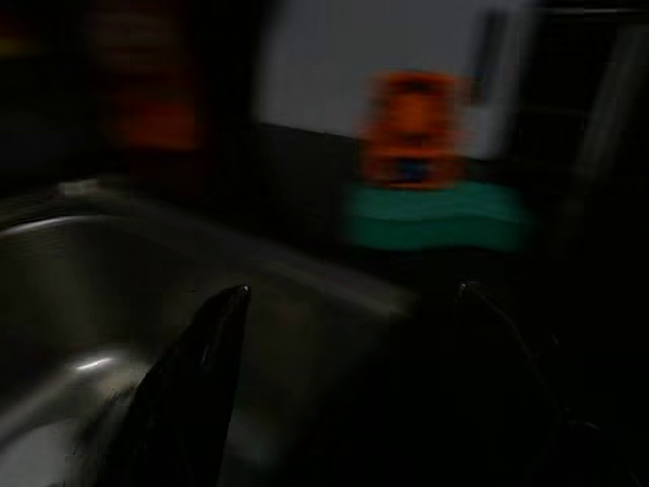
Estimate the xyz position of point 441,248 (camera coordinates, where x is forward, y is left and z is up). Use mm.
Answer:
(285, -81, -8)

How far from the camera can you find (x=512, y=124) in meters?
0.41

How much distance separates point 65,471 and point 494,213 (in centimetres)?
40.5

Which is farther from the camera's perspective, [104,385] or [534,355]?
[104,385]

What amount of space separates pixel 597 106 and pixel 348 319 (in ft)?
1.01

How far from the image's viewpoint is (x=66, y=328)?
1.381ft

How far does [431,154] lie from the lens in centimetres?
29.9

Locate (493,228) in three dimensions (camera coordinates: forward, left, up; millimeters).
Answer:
(286, -118, 6)

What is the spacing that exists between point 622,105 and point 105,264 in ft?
1.61

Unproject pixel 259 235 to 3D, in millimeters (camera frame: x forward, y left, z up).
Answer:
(315, 50, 1)

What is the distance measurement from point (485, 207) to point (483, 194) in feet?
0.07

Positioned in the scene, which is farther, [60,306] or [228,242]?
[60,306]

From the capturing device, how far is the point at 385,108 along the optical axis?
30.2 centimetres

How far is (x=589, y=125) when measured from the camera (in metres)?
0.37

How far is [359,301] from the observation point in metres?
0.25

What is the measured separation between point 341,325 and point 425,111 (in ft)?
0.53

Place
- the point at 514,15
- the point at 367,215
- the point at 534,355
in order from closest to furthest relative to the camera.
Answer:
the point at 534,355
the point at 367,215
the point at 514,15

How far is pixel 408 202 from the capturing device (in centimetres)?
29.7

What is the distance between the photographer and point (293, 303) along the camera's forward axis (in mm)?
279

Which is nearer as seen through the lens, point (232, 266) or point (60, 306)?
point (232, 266)

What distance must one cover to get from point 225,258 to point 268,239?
0.04 metres

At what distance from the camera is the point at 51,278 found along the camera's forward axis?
15.70 inches

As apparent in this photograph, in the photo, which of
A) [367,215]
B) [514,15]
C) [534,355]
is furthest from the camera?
[514,15]
